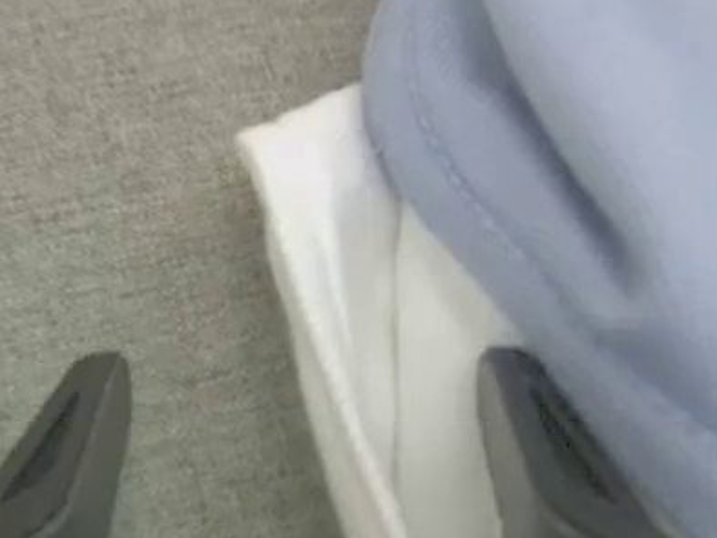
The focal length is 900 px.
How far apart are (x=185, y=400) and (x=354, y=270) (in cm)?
2.8

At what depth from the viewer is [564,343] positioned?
107 mm

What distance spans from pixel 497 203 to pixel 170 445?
0.052 meters

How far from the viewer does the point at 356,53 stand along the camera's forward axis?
143 millimetres

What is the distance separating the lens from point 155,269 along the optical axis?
0.123 m

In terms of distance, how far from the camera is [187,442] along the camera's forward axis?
0.375 feet

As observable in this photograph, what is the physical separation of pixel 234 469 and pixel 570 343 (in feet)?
0.147

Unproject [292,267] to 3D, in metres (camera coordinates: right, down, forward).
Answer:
(-0.009, 0.000, 0.114)

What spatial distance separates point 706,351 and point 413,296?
0.120 feet

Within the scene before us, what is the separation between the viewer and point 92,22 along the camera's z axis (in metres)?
0.137

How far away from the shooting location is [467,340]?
0.381 ft

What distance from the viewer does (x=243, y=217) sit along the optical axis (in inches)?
5.04

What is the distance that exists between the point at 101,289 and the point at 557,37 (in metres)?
0.069

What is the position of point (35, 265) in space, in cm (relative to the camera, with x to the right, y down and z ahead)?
(-4.5, -0.1, 12.0)

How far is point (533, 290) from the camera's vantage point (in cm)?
11.0

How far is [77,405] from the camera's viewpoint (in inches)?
3.63

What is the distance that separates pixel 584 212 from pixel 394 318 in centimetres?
2.7

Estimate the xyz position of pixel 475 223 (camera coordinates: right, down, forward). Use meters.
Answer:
(0.014, -0.006, 0.116)
